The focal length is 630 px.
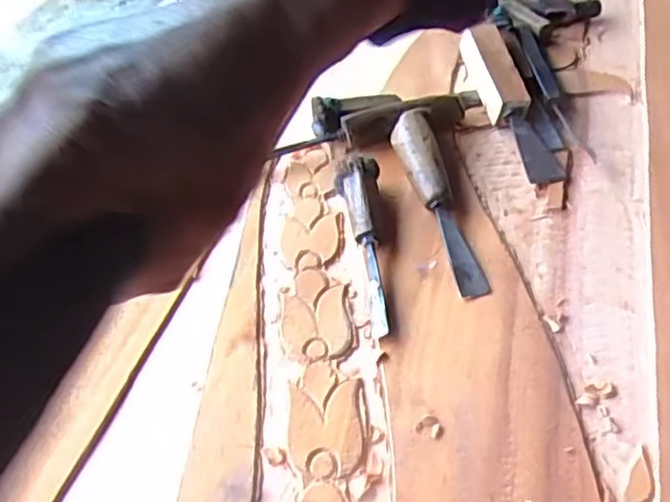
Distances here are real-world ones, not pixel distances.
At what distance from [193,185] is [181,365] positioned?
292 millimetres

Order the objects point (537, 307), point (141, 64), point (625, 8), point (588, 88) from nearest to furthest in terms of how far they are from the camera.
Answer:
point (141, 64), point (537, 307), point (588, 88), point (625, 8)

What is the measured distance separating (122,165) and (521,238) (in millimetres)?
409

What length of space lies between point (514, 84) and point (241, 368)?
1.311 ft

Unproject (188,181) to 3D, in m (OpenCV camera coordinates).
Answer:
(-0.050, -0.024, 0.215)

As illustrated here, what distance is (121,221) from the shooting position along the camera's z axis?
212mm

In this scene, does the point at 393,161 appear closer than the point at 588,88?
Yes

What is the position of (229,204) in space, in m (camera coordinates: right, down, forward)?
(-0.038, -0.017, 0.227)

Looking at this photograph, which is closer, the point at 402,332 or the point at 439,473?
the point at 439,473

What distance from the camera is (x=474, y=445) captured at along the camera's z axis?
41.5cm

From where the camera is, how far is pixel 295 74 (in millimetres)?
225

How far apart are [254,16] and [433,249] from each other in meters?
0.344

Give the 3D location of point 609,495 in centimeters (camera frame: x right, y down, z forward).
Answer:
(17.0, 15.1, 39.0)

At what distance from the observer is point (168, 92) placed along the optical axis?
204 millimetres

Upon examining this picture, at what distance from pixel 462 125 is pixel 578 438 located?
34.5cm

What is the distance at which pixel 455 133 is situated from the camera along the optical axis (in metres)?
0.639

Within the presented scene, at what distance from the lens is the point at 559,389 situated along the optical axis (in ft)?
1.434

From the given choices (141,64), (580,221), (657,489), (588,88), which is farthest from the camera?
(588,88)

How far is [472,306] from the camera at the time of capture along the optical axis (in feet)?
1.618

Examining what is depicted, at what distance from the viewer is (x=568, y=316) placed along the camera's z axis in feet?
1.584

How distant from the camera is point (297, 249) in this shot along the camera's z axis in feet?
1.804

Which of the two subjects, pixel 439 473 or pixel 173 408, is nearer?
pixel 439 473

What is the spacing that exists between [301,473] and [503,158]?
1.193ft
